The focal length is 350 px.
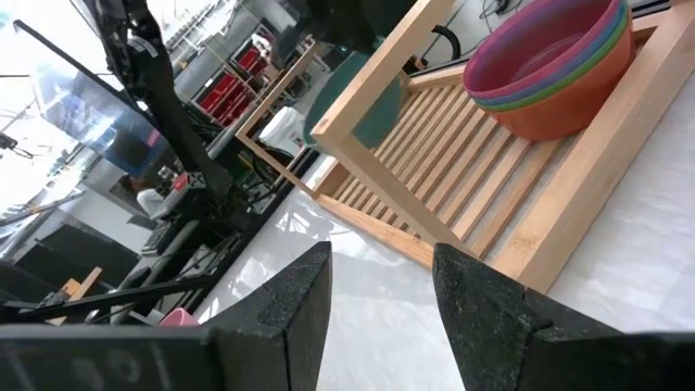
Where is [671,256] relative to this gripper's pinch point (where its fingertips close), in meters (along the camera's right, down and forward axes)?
(0.151, 0.011, 0.067)

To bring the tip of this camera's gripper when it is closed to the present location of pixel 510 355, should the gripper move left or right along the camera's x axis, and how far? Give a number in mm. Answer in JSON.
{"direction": "right", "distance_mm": 20}

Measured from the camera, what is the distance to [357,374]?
27.9cm

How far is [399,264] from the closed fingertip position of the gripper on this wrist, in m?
0.225

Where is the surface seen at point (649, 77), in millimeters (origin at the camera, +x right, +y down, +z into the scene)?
(185, -75, 217)

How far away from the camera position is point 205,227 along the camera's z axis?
106.2 cm

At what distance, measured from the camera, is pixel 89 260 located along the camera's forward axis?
3.058 metres

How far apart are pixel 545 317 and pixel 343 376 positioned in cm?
26.3

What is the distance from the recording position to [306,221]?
0.566 meters

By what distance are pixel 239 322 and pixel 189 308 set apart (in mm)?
732

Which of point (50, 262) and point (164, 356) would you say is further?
point (50, 262)

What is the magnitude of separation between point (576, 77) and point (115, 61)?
23.43 inches

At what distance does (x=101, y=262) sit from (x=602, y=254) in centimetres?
378.1

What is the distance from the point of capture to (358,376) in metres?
0.277

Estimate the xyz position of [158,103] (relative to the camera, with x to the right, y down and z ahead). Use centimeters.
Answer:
(-32.2, -15.7, 57.8)

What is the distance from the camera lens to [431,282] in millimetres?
283

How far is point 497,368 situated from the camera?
72 millimetres

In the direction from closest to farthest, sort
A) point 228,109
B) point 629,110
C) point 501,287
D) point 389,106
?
point 501,287 → point 629,110 → point 389,106 → point 228,109

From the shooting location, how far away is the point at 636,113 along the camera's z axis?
0.215m

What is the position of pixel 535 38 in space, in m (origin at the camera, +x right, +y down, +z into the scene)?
(0.158, -0.138, 0.301)

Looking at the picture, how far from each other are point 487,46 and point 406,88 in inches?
10.69

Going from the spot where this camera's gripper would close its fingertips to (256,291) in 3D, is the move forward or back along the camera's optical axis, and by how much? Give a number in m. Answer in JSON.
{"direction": "back", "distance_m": 0.037}

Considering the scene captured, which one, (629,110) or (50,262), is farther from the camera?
(50,262)

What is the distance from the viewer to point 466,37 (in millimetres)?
2994

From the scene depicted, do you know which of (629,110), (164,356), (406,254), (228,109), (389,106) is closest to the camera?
(164,356)

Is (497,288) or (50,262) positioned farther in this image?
(50,262)

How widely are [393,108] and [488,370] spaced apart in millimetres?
395
